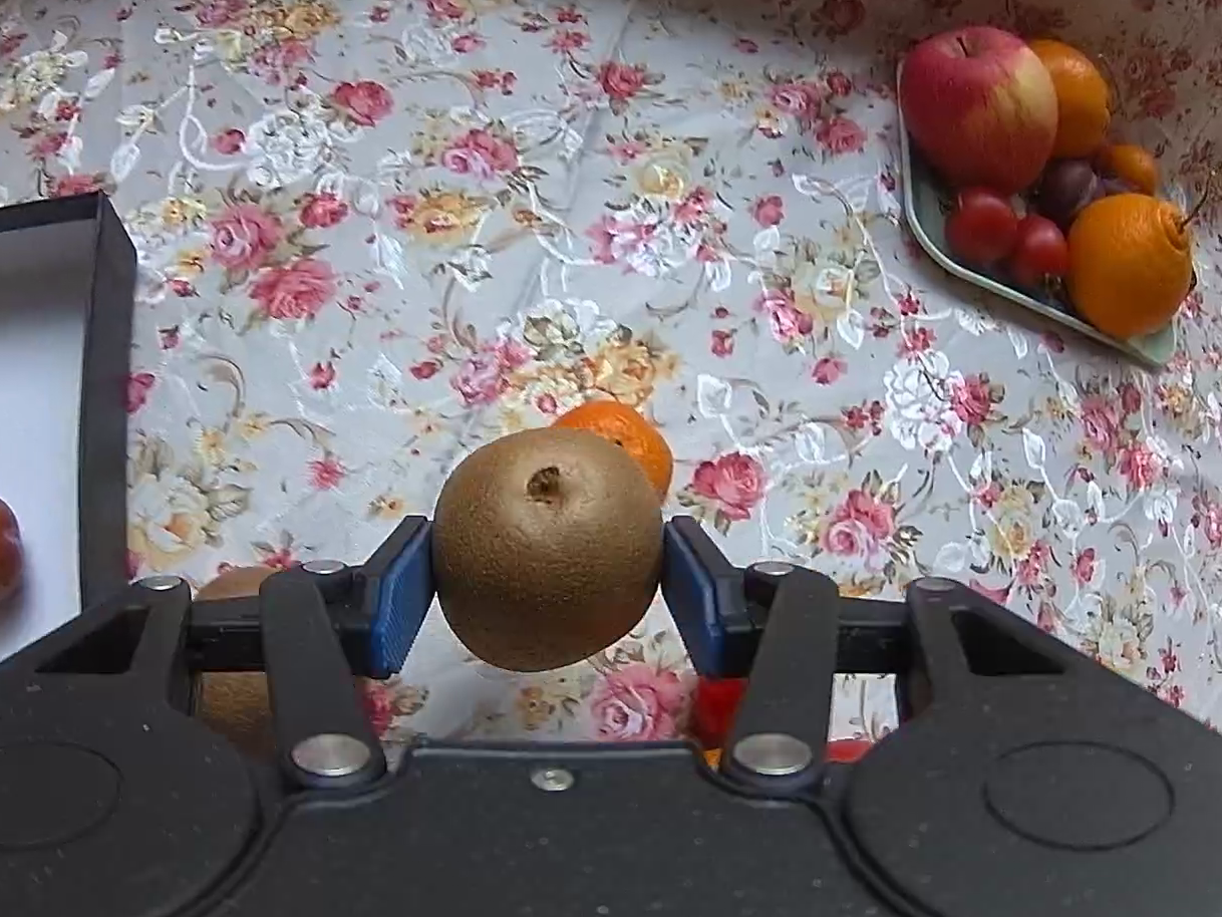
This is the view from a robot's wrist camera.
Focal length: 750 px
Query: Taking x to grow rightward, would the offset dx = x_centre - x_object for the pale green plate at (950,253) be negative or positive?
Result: Negative
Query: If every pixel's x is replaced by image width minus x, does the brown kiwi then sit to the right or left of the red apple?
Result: Right
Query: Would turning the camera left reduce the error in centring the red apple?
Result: No
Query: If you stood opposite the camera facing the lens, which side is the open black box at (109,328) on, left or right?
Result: Right
